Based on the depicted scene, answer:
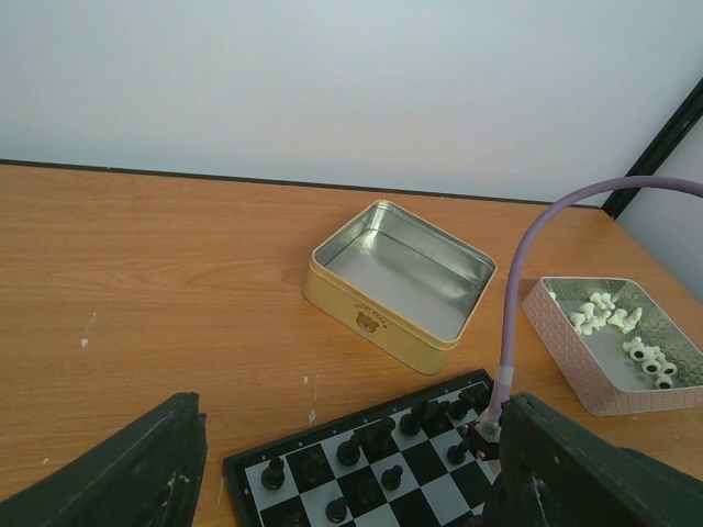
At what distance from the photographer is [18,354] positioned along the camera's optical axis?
36.9cm

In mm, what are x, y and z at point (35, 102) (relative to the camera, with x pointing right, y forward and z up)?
(-399, 542, 207)

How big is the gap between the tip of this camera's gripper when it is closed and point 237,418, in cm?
31.2

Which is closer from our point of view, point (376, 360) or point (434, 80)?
point (376, 360)

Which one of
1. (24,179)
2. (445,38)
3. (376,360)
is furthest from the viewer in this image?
(445,38)

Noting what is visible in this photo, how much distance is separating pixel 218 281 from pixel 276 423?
181mm

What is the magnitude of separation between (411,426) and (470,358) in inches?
5.62

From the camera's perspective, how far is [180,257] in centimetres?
49.9

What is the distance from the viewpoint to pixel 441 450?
38.0 cm

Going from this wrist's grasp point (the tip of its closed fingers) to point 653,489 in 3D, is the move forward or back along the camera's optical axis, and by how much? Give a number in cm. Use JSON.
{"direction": "back", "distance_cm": 4.1}

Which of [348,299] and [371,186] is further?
[371,186]

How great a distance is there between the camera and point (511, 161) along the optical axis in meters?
0.786

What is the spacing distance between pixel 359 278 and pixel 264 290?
0.122 metres

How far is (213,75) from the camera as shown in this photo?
566 mm

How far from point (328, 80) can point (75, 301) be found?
1.398 ft

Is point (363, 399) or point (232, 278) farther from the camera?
point (232, 278)

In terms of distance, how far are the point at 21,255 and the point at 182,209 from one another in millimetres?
183

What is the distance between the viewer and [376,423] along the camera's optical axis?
38.5 cm

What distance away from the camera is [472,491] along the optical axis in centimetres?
35.9

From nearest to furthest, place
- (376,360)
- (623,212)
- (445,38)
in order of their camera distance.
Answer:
(376,360)
(445,38)
(623,212)

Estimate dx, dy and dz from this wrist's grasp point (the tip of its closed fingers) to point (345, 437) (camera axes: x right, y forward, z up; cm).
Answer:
(-0.4, 27.2, -11.3)

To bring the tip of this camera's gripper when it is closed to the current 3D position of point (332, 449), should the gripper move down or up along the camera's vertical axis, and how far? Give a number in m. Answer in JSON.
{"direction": "down", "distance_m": 0.119}

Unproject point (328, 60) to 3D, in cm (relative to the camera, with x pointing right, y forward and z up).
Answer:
(-2.6, 58.8, 28.0)

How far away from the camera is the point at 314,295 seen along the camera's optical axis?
485mm

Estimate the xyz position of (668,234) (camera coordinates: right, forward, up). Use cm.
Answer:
(61.7, 81.9, 5.9)

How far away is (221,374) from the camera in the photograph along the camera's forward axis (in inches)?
15.78

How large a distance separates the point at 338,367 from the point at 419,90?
43.9cm
